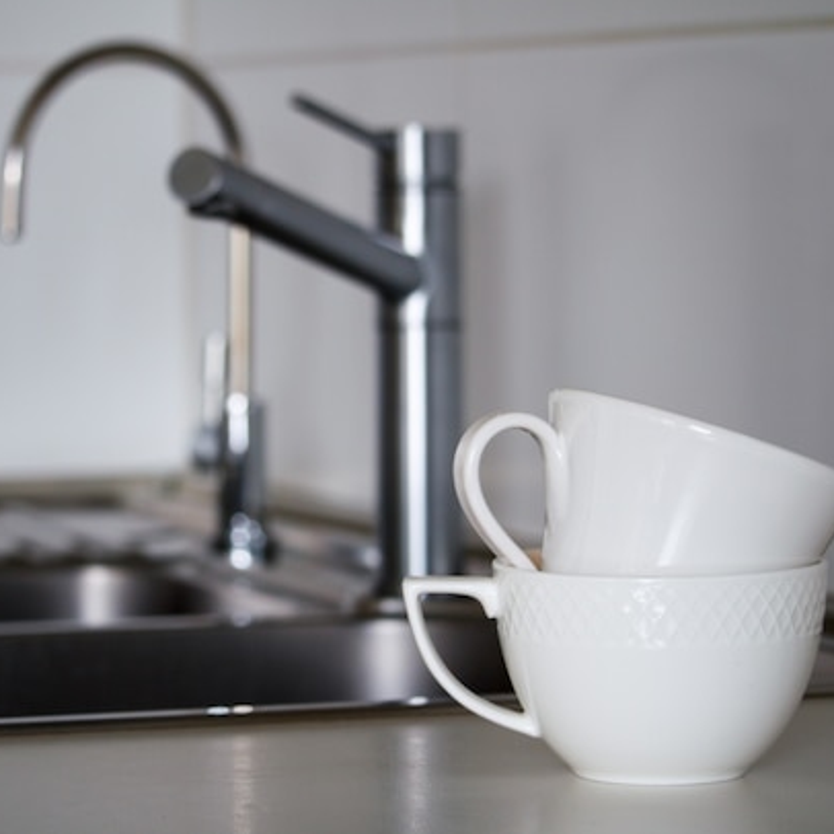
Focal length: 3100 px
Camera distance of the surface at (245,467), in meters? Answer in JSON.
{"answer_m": 1.595}

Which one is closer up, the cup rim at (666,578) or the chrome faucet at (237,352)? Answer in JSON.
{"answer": "cup rim"}

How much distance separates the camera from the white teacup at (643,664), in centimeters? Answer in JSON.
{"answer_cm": 89.8}

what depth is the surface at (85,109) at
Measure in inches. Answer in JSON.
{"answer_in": 78.5}

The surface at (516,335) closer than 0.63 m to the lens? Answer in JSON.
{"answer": false}

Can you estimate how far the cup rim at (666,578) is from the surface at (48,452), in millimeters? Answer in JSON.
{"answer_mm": 1139}

